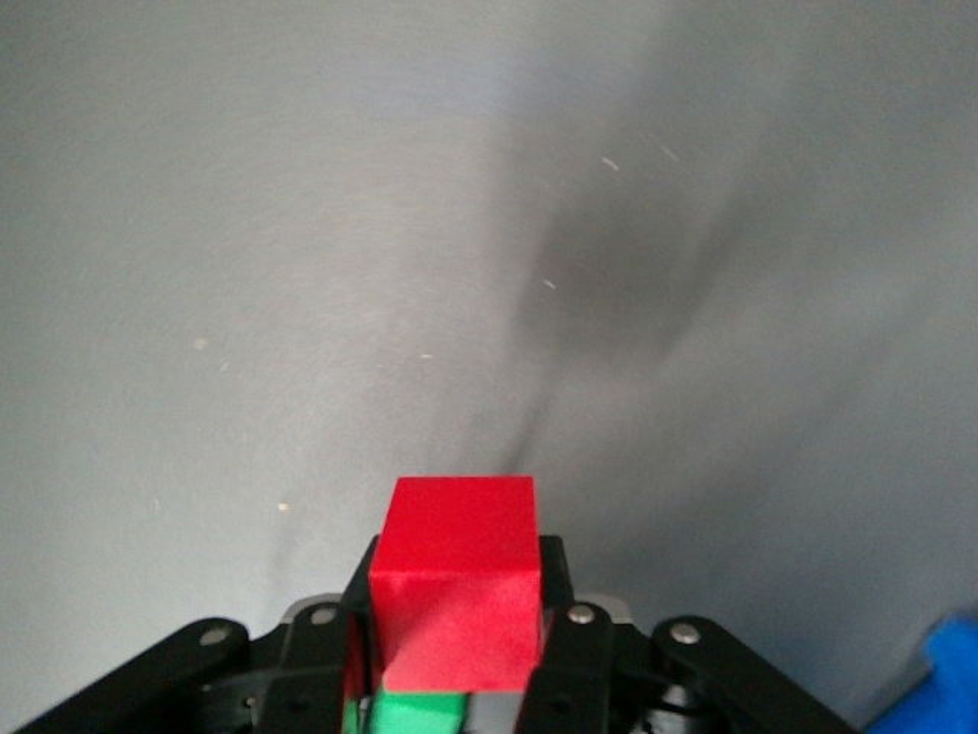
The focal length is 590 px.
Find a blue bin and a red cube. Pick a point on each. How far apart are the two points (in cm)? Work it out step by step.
Blue bin: at (952, 670), depth ≈ 24.5 cm
Red cube: at (457, 574), depth ≈ 11.9 cm
Offset across the image ≈ 21.6 cm
Depth offset = 24.5 − 11.9 = 12.6 cm
Straight-line distance = √(offset across the image² + depth offset²) = √(21.6² + 12.6²) = 25.0 cm
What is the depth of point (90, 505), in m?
0.270
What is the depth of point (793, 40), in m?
0.158
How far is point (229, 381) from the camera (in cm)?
23.1
